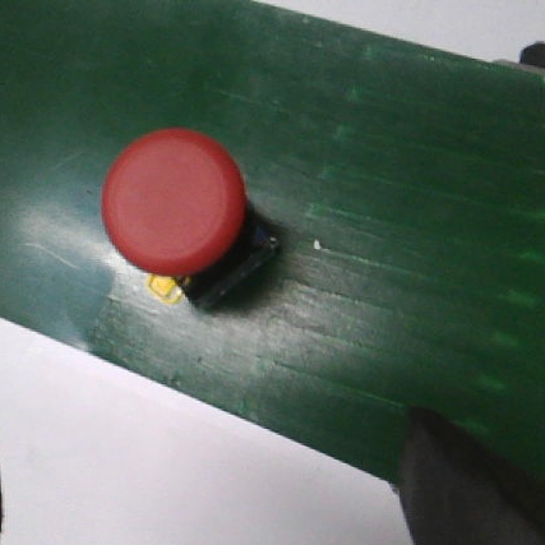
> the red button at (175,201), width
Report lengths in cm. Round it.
Around 4 cm, I'd say.
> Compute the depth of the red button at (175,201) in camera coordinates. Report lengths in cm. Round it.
It's about 17 cm away.
